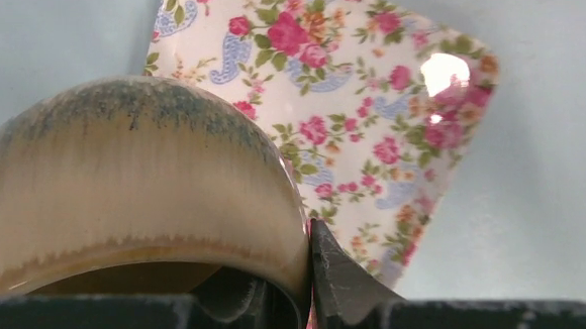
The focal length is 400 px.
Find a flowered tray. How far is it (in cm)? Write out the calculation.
Pixel: (369, 93)
Opposite edges: (156, 22), (450, 172)
Size in pixels = sqrt((450 - 156)^2 + (172 - 22)^2) = 330 px
True size: about 21.4 cm
Distance = focal length * true size / size in pixels = 400 * 21.4 / 330 = 25.9 cm
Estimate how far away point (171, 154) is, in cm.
8.9
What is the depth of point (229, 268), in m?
0.10
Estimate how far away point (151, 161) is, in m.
0.09
